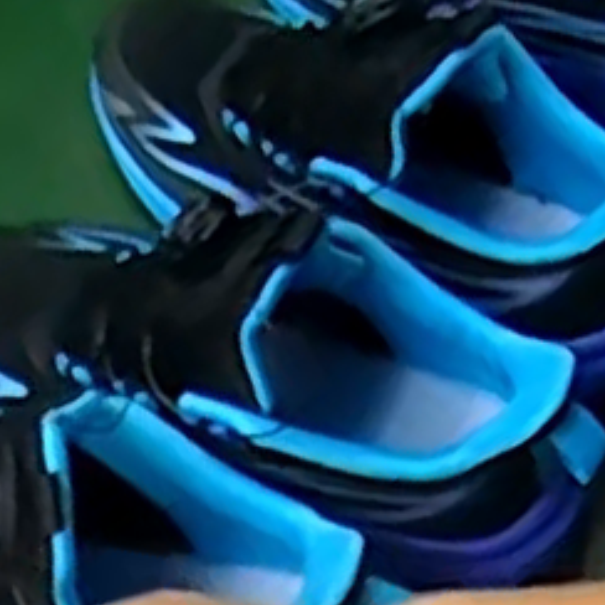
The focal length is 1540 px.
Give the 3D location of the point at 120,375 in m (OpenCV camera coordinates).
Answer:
(-0.057, 0.023, 0.485)

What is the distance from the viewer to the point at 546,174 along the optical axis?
1.831 ft

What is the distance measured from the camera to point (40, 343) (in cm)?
51.6

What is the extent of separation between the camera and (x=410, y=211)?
49.4 centimetres

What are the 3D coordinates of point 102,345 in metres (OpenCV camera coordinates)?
(-0.063, 0.014, 0.497)

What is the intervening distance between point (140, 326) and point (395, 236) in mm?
89

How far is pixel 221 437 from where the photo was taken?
0.460 m

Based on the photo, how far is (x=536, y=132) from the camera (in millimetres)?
533

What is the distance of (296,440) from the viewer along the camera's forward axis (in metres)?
0.452

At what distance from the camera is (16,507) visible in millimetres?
417

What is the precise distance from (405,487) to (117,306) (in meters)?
0.109

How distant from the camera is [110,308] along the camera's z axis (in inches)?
19.64

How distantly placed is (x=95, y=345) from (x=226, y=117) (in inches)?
4.09

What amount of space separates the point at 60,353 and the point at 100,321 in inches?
0.74

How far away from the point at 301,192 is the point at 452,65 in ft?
0.260

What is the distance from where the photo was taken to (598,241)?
0.480m

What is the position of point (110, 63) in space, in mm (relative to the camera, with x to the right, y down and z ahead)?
(-73, -92, 597)
